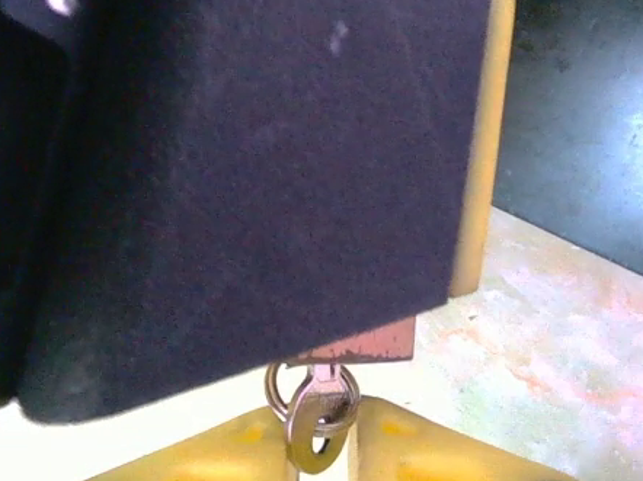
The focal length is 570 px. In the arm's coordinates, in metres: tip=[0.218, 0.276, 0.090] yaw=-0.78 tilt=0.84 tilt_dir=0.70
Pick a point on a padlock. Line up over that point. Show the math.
Padlock: pixel (361, 350)
Spot straight below the gripper: (321, 428)
Offset right in the picture ≈ 0.004 m
Offset up in the picture ≈ 0.010 m
Picture right, in the arm's axes = (cos(yaw), sin(yaw)) = (cos(-0.78), sin(-0.78)) = (0.711, -0.703)
Picture up, in the arm's axes = (-sin(yaw), cos(yaw)) = (0.703, 0.711)
Move = offset right · picture right + offset up · picture up = 0.004 · (0.711, -0.703) + 0.010 · (0.703, 0.711) = (0.010, 0.004) m
Goal = tip + move = (0.218, 0.276) + (0.010, 0.004) = (0.228, 0.280) m
Length of the move = √(0.010² + 0.004²) = 0.011 m
Lined up before the move (within 0.02 m)? 0.011 < 0.02, so yes
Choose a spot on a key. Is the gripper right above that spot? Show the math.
Key: pixel (310, 422)
Spot straight below the gripper: (321, 428)
Offset right in the picture ≈ -0.002 m
Offset up in the picture ≈ 0.001 m
Picture right, in the arm's axes = (cos(yaw), sin(yaw)) = (cos(-0.78), sin(-0.78)) = (0.711, -0.703)
Picture up, in the arm's axes = (-sin(yaw), cos(yaw)) = (0.703, 0.711)
Move = offset right · picture right + offset up · picture up = -0.002 · (0.711, -0.703) + 0.001 · (0.703, 0.711) = (-0.001, 0.002) m
Goal = tip + move = (0.218, 0.276) + (-0.001, 0.002) = (0.217, 0.278) m
Length of the move = √((-0.001)² + 0.002²) = 0.002 m
Lined up (within 0.02 m)? 0.002 < 0.02, so yes
